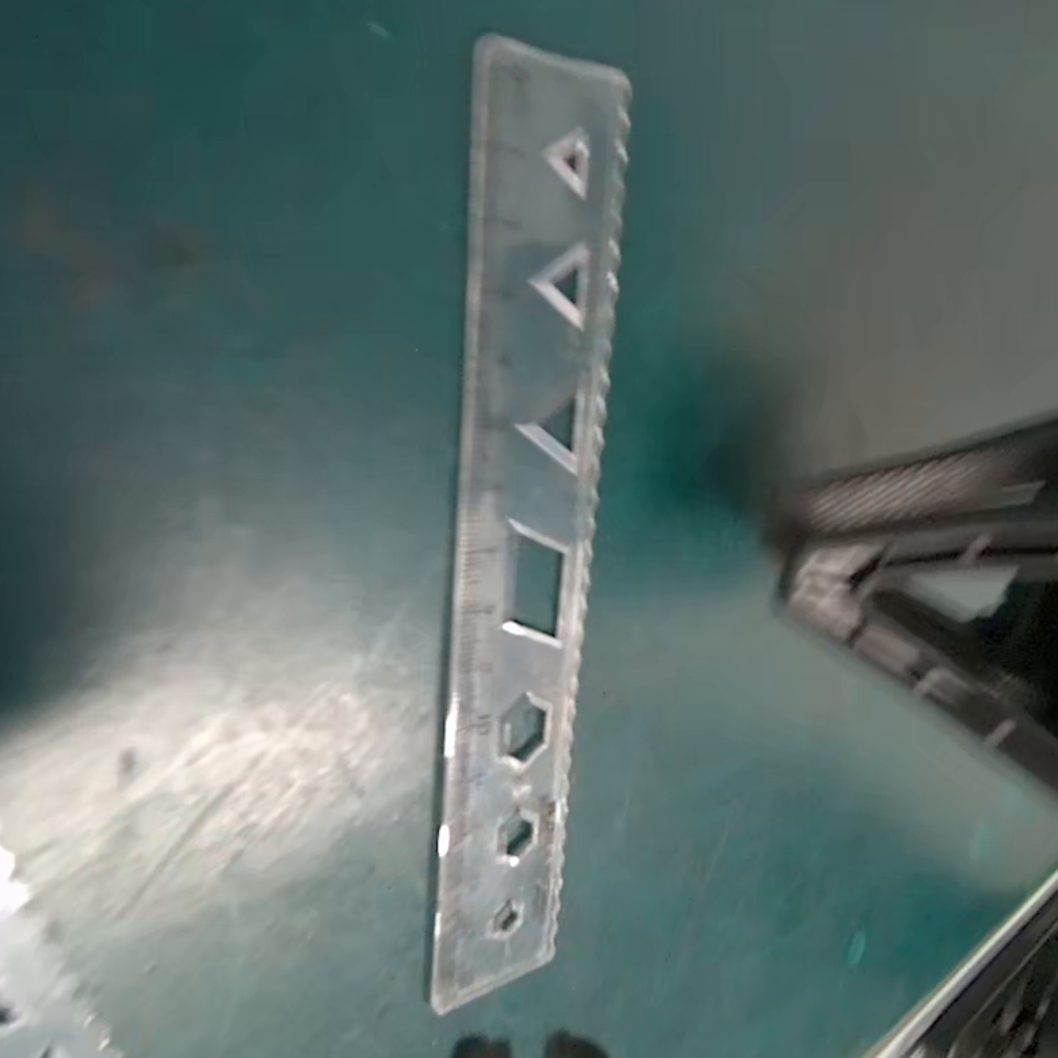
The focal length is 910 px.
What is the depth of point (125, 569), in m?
0.117
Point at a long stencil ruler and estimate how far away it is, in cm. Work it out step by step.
Position in the image: (550, 106)
Opposite edges: (508, 980), (553, 56)
Apparent size = sqrt((553 - 508)^2 + (980 - 56)^2) = 925 px
True size ≈ 15.9 cm
Depth = focal length * true size / apparent size = 910 * 15.9 / 925 = 15.6 cm
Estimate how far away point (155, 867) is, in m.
0.129
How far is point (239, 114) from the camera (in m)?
0.115
